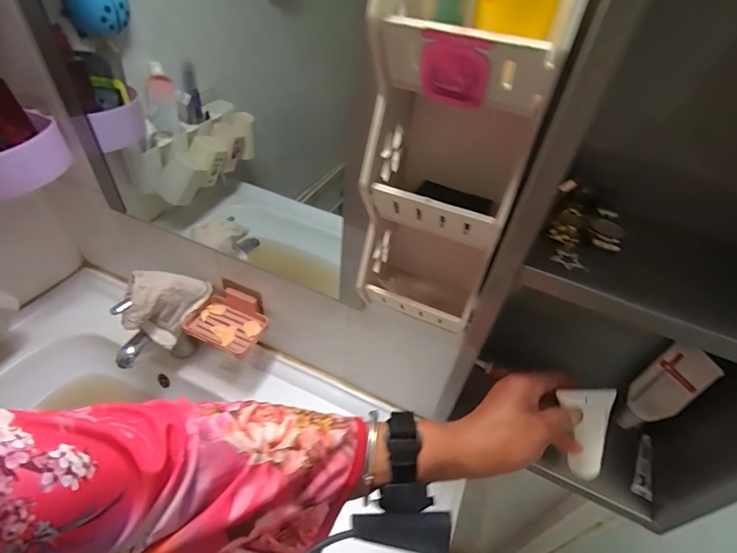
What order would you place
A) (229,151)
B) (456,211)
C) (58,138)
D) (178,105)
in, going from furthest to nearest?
(229,151)
(178,105)
(58,138)
(456,211)

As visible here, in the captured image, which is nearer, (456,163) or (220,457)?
(220,457)

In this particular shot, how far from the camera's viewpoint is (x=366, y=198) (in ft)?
1.119

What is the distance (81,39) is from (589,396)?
89.6 cm

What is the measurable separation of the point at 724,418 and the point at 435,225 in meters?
0.340

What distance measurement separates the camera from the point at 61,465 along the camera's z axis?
20.4 centimetres

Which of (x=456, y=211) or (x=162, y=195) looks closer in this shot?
(x=456, y=211)

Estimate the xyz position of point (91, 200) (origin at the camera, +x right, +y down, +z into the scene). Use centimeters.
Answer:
(-45.9, -12.6, 65.6)

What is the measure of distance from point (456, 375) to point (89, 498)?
29.3cm

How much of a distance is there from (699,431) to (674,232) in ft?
0.748

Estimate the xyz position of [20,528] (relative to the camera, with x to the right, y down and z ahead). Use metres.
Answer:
(-0.161, 0.117, 0.183)

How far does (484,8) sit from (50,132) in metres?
0.596

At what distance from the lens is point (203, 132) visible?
0.945 metres

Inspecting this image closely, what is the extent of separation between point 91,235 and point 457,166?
0.706 m

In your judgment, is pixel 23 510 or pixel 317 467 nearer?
pixel 23 510

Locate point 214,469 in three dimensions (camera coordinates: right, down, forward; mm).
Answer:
(-104, 131, 268)

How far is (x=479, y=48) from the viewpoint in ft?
0.770

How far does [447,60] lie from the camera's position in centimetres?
25.2

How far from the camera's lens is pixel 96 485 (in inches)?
8.41

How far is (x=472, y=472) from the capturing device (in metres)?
0.307

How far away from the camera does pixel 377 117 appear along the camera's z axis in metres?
0.300

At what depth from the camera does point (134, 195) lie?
0.885 meters

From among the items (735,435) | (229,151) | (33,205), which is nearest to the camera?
(735,435)
